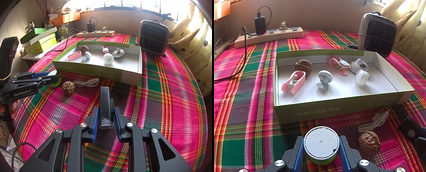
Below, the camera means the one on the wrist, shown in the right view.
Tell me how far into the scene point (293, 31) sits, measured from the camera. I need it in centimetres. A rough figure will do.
40 cm.

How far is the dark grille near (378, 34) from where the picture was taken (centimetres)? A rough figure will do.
About 31 cm from the camera.

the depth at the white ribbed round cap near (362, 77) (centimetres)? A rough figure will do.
Somewhere near 21 cm.

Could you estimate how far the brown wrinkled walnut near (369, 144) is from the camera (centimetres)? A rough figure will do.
The depth is 11 cm.

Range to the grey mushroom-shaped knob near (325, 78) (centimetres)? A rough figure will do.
Looks like 20 cm.

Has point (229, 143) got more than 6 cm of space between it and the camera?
Yes.

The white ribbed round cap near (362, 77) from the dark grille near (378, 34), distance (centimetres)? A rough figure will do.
Straight line: 19 cm.

